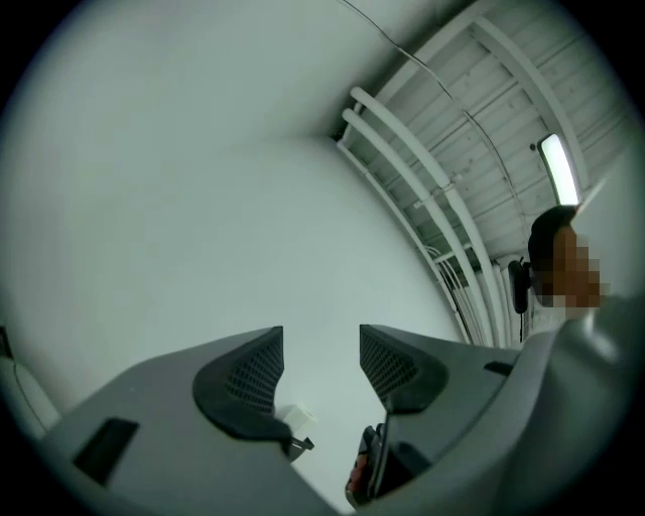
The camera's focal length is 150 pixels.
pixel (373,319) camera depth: 51.8 centimetres
